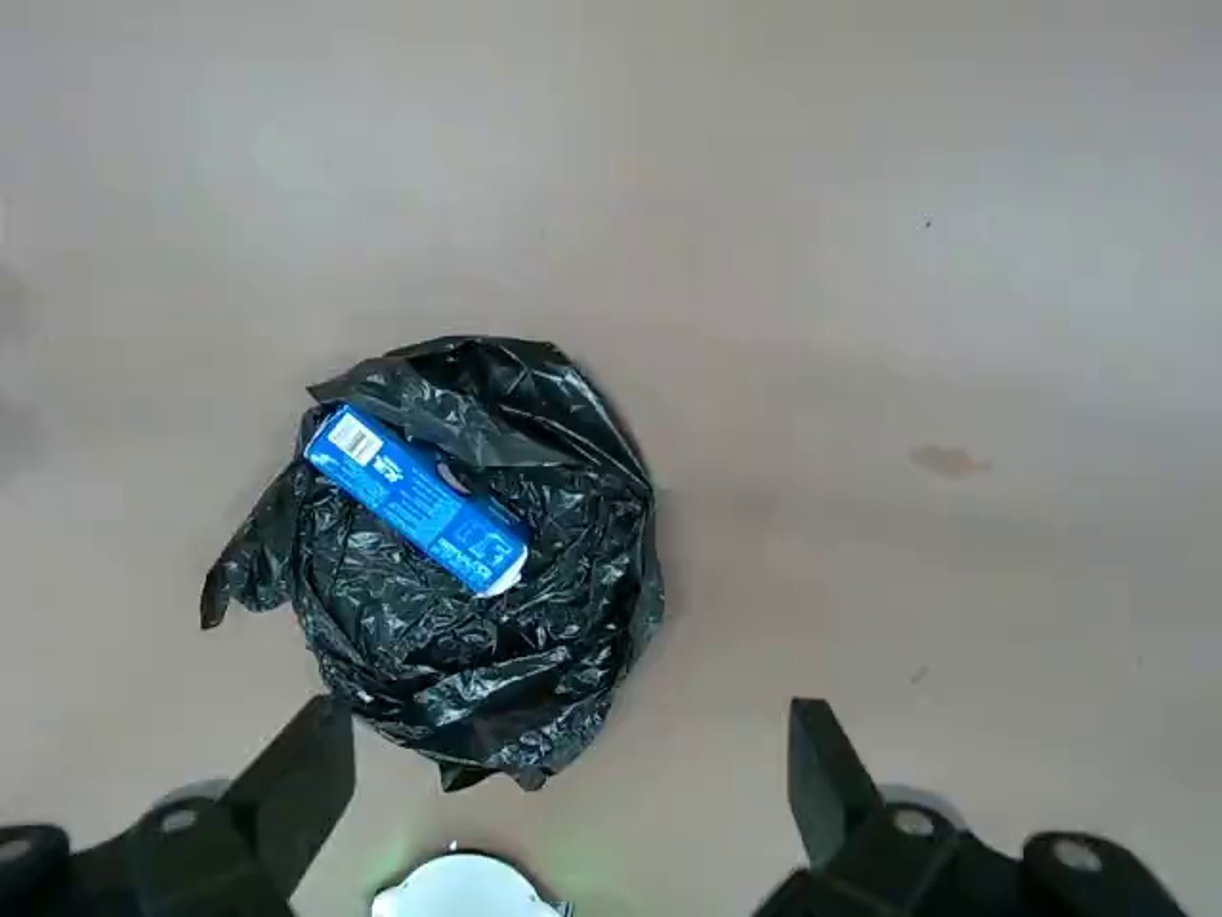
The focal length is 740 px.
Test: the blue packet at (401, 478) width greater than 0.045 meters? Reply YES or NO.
YES

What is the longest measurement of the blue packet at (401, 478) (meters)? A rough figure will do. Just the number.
0.19

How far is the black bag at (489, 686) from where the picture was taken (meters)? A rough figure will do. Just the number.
0.64

